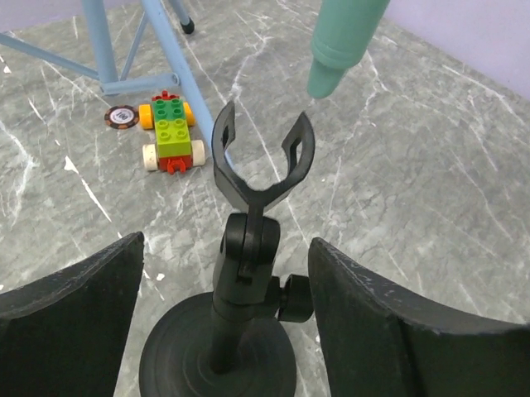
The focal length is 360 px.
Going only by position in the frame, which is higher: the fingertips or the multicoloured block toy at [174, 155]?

the multicoloured block toy at [174, 155]

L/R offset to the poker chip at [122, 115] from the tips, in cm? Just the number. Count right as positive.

-13

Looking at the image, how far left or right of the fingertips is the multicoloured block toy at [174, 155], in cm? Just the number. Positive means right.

-6

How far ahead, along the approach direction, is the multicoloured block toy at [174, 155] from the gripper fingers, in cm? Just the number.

18

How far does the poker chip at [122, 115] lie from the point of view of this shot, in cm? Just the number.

42

